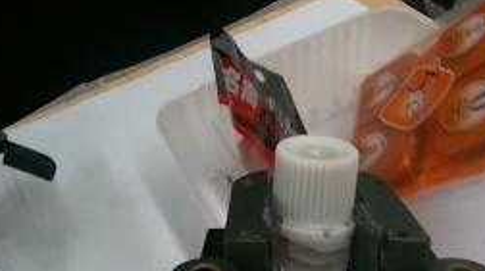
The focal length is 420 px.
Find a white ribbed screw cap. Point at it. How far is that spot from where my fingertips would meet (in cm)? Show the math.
Where the fingertips would meet: pixel (303, 206), depth ≈ 11.2 cm
White ribbed screw cap: pixel (314, 158), depth ≈ 8.9 cm
Ahead = object depth - fingertip depth = 8.9 - 11.2 = -2.3 cm
Right of the fingertips ≈ 0.1 cm
Down from the fingertips ≈ -1.2 cm
Straight-line distance = √(ahead² + right² + down²) = √((-2.3)² + 0.1² + (-1.2)²) = 2.6 cm
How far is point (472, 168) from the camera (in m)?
0.239
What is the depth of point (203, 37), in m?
1.457
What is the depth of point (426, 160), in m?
0.264
